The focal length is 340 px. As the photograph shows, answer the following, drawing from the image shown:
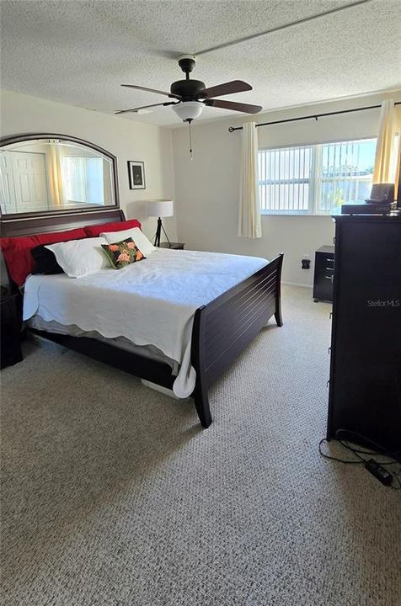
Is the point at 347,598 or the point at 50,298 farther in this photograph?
the point at 50,298

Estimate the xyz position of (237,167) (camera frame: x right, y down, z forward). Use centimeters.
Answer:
(55, -199, 501)

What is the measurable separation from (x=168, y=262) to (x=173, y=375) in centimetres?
157

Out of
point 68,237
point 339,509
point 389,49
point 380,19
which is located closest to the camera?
point 339,509

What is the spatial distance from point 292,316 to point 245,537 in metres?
2.75

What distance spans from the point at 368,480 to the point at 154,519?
3.59ft

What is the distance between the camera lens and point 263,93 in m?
3.65

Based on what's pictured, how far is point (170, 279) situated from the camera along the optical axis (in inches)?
113

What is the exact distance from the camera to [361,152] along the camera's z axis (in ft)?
13.6

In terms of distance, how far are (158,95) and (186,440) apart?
335 centimetres

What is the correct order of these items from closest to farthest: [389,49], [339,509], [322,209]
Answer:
[339,509] < [389,49] < [322,209]

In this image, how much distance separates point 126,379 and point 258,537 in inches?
63.0

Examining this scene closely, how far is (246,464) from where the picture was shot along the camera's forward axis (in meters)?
1.90

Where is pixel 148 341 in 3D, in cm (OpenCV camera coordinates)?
(-36, 26, 235)

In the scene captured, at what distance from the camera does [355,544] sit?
144 cm

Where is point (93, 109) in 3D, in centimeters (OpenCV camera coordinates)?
(-128, -231, 408)

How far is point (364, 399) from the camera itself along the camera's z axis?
6.20ft

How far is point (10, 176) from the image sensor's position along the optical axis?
3.35 meters

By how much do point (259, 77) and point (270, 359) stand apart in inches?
101

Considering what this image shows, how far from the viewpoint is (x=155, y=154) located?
17.3 ft

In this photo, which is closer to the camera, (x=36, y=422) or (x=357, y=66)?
(x=36, y=422)

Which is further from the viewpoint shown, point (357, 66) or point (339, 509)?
point (357, 66)

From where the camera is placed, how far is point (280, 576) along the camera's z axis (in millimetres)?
1335
